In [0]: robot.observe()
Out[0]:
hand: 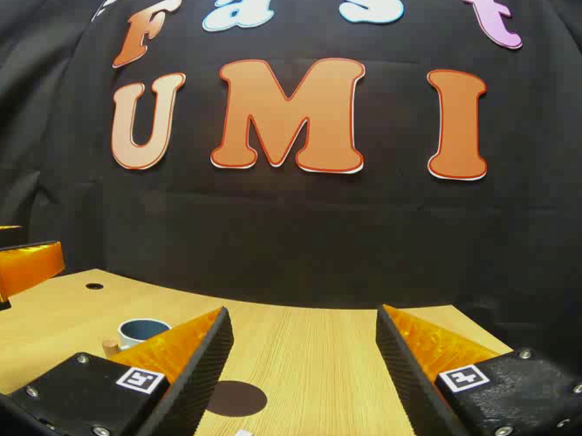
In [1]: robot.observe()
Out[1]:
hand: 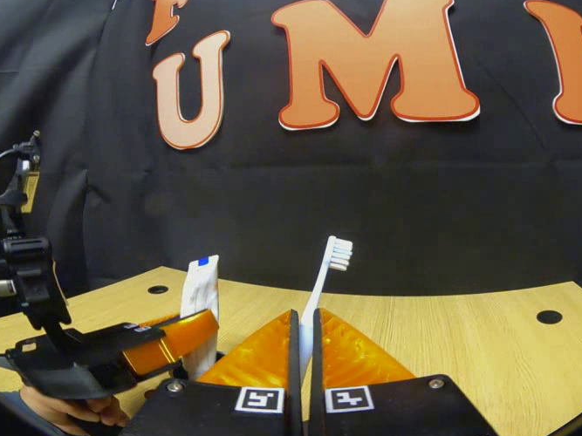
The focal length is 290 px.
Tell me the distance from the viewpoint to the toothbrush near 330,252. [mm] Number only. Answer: 175
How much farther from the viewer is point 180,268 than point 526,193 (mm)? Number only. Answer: 424
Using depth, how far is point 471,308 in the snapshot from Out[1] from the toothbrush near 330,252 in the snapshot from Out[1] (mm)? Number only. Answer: 398
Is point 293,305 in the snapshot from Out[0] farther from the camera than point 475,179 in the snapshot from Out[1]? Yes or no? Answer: Yes.
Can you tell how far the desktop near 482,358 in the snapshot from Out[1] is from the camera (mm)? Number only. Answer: 257
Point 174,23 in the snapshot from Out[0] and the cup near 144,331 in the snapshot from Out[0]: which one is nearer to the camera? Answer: cup near 144,331 in the snapshot from Out[0]
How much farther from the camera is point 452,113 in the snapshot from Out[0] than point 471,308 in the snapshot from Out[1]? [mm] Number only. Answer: 101
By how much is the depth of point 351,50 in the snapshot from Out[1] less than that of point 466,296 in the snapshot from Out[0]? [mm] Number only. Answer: 170
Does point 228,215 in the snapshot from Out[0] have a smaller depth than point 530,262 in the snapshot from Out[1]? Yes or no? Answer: No.
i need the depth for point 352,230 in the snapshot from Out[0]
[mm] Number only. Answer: 607
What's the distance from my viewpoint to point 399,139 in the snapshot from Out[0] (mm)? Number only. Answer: 540
